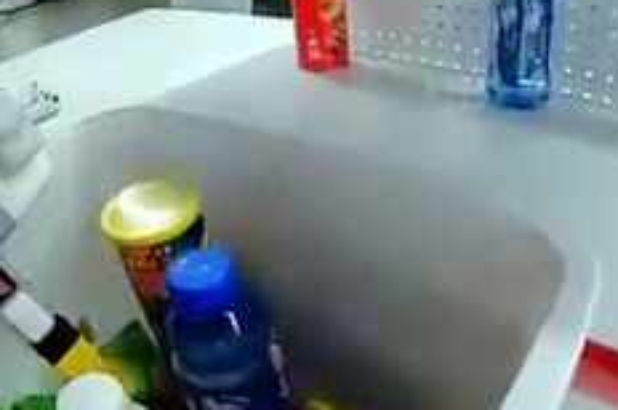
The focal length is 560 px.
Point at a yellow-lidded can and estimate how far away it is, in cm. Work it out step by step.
Pixel: (153, 222)
Edges: (125, 273), (204, 234)
Size in pixels = √((204 − 125)² + (273 − 234)²) = 88 px
Physical size ≈ 6.0 cm
Distance = focal length × physical size / size in pixels = 560 × 6.0 / 88 = 38.2 cm
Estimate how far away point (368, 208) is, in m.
0.341
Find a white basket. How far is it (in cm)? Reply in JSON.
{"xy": [430, 310], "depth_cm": 31.8}
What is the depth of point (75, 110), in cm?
119.5
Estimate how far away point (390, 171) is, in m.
0.334
